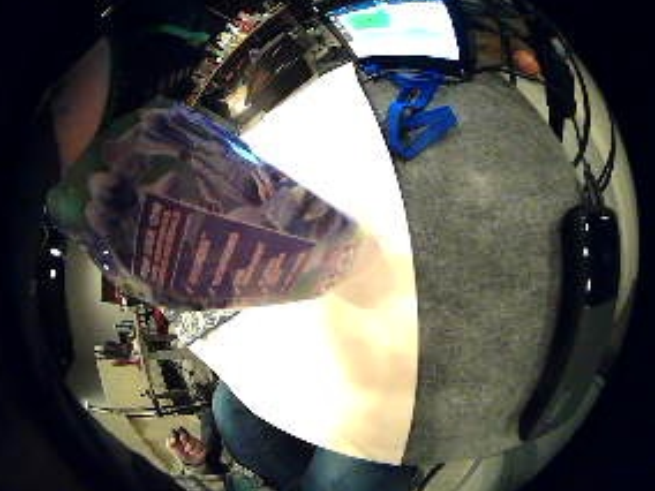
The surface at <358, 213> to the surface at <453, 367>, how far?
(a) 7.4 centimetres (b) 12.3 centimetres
(b) 12.3 centimetres

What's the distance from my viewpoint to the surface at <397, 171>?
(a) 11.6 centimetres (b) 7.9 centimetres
(a) 11.6 centimetres

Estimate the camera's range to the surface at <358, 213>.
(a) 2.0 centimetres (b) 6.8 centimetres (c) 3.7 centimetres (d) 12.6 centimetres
(d) 12.6 centimetres

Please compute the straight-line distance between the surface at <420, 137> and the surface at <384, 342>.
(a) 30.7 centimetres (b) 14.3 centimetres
(b) 14.3 centimetres

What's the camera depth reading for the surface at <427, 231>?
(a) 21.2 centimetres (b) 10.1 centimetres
(b) 10.1 centimetres

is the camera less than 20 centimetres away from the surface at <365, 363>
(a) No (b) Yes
(b) Yes

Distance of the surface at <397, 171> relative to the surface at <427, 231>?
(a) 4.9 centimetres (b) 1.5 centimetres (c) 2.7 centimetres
(a) 4.9 centimetres

